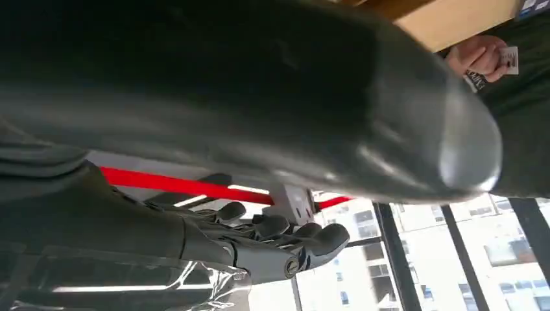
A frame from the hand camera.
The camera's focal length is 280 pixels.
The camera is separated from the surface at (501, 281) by 2.59 meters.
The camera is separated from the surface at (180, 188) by 0.91 meters.
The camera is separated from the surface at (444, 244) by 2.86 meters.
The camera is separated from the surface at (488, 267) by 2.66 meters.
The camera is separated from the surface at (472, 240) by 2.77 meters.
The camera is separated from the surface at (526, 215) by 2.42 meters.
